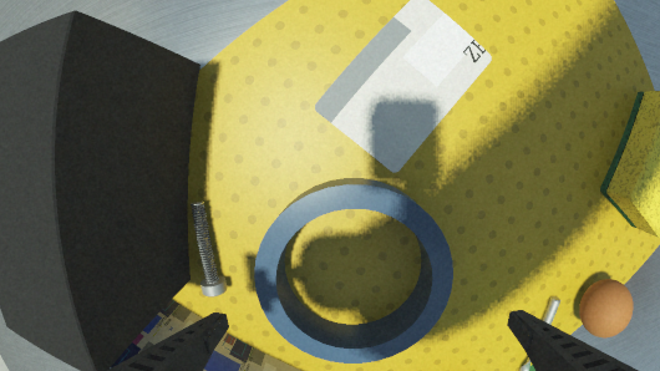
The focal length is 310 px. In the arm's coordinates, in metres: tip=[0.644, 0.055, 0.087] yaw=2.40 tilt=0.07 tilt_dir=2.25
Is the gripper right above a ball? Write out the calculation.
Ball: at (605, 308)
Spot straight below the gripper: (359, 261)
Gap right in the picture ≈ 0.159 m
Gap up in the picture ≈ -0.031 m
Picture right, in the arm's axes = (cos(yaw), sin(yaw)) = (cos(2.40), sin(2.40)) = (-0.737, 0.675)
Picture up, in the arm's axes = (-sin(yaw), cos(yaw)) = (-0.675, -0.737)
Move = gap right × picture right + gap up × picture up = 0.159 × (-0.737, 0.675) + (-0.031) × (-0.675, -0.737) = (-0.096, 0.130) m
New position = tip + move = (0.644, 0.055) + (-0.096, 0.130) = (0.548, 0.185) m
Length of the move = √((-0.096)² + 0.130²) = 0.162 m
Lined up (within 0.02 m)? 0.162 ≥ 0.02, so no
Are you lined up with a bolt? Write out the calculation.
Bolt: at (212, 279)
Spot straight below the gripper: (359, 261)
Gap right in the picture ≈ -0.082 m
Gap up in the picture ≈ -0.005 m
Picture right, in the arm's axes = (cos(yaw), sin(yaw)) = (cos(2.40), sin(2.40)) = (-0.737, 0.675)
Picture up, in the arm's axes = (-sin(yaw), cos(yaw)) = (-0.675, -0.737)
Move = gap right × picture right + gap up × picture up = -0.082 × (-0.737, 0.675) + (-0.005) × (-0.675, -0.737) = (0.064, -0.052) m
New position = tip + move = (0.644, 0.055) + (0.064, -0.052) = (0.708, 0.003) m
Length of the move = √(0.064² + (-0.052)²) = 0.082 m
Lined up (within 0.02 m)? 0.082 ≥ 0.02, so no
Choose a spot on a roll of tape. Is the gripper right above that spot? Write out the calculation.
Roll of tape: at (354, 335)
Spot straight below the gripper: (359, 261)
Gap right in the picture ≈ -0.005 m
Gap up in the picture ≈ -0.041 m
Picture right, in the arm's axes = (cos(yaw), sin(yaw)) = (cos(2.40), sin(2.40)) = (-0.737, 0.675)
Picture up, in the arm's axes = (-sin(yaw), cos(yaw)) = (-0.675, -0.737)
Move = gap right × picture right + gap up × picture up = -0.005 × (-0.737, 0.675) + (-0.041) × (-0.675, -0.737) = (0.031, 0.027) m
New position = tip + move = (0.644, 0.055) + (0.031, 0.027) = (0.675, 0.082) m
Length of the move = √(0.031² + 0.027²) = 0.041 m
Lined up (within 0.02 m)? 0.041 ≥ 0.02, so no
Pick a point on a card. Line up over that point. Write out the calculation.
Card: at (404, 82)
Spot straight below the gripper: (359, 261)
Gap right in the picture ≈ 0.023 m
Gap up in the picture ≈ 0.095 m
Picture right, in the arm's axes = (cos(yaw), sin(yaw)) = (cos(2.40), sin(2.40)) = (-0.737, 0.675)
Picture up, in the arm's axes = (-sin(yaw), cos(yaw)) = (-0.675, -0.737)
Move = gap right × picture right + gap up × picture up = 0.023 × (-0.737, 0.675) + 0.095 × (-0.675, -0.737) = (-0.081, -0.054) m
New position = tip + move = (0.644, 0.055) + (-0.081, -0.054) = (0.563, 0.001) m
Length of the move = √((-0.081)² + (-0.054)²) = 0.097 m
Lined up before moving (within 0.02 m)? 0.097 ≥ 0.02, so no
